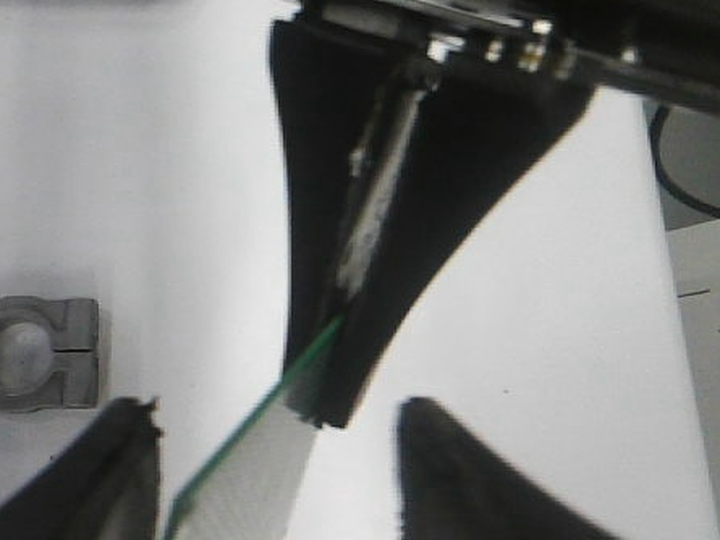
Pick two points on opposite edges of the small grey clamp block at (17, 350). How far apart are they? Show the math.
True size ≈ 4.0 cm
Edge pixels: (17, 296), (17, 411)
Size in pixels = 411 - 296 = 115 px
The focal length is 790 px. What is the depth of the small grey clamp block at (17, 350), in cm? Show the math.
Depth = focal length × true size / size in pixels = 790 × 4.0 / 115 = 27.5 cm
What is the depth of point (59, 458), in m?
0.101
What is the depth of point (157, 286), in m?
0.296
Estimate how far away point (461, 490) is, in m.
0.089
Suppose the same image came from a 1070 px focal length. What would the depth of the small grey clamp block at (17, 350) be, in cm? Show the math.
Depth = focal length × true size / size in pixels = 1070 × 4.0 / 115 = 37.2 cm
